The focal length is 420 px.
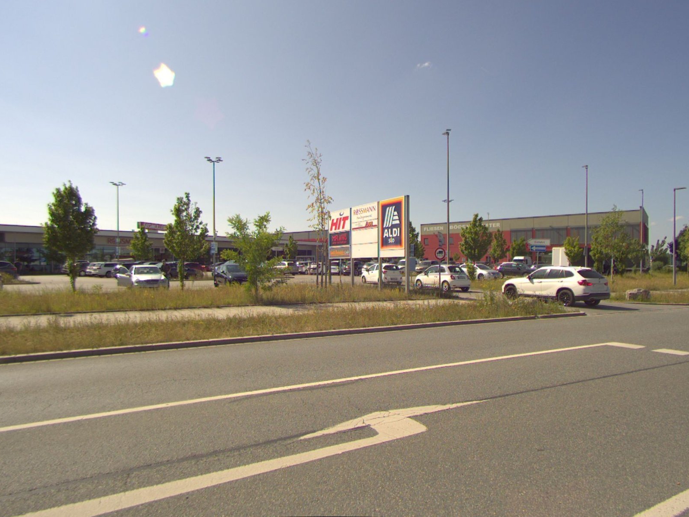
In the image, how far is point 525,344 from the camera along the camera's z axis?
808 centimetres

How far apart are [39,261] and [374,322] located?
201 feet

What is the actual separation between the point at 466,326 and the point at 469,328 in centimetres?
30

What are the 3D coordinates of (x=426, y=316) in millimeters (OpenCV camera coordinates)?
(2271, 1542, 11855)

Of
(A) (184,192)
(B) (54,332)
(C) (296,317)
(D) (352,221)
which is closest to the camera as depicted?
(B) (54,332)

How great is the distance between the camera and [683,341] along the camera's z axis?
28.2 ft

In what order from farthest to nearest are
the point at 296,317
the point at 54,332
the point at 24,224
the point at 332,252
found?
the point at 24,224
the point at 332,252
the point at 296,317
the point at 54,332

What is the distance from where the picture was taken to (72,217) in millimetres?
18249

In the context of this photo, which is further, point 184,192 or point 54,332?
point 184,192

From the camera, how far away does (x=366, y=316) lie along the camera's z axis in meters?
11.4

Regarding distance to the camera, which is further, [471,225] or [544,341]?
[471,225]

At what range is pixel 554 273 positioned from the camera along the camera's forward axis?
18232 mm

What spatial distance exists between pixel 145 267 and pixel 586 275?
2270cm

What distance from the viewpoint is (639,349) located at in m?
7.65

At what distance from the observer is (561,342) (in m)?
8.28

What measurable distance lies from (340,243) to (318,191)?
668cm

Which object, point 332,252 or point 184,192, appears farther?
point 332,252

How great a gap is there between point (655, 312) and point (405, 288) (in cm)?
926

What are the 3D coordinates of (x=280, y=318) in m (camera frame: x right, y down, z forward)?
(-1.75, 1.57, 11.55)

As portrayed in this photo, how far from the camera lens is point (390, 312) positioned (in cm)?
1181

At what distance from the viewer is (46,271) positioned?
5554cm

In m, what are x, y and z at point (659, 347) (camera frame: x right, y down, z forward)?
(5.70, 1.54, 7.85)

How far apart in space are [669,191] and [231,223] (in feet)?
108
